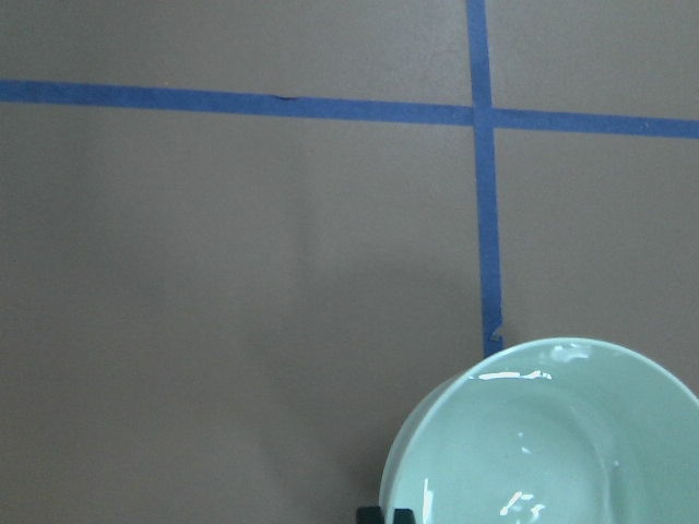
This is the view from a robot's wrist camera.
Check: point (538, 397) nearer than 300 millimetres to camera? Reply YES or NO. -> YES.
What's the distance to point (285, 290) from the camera position? -> 225 millimetres.
Figure out whether point (521, 133) or point (222, 413) is nearer the camera. -> Point (222, 413).
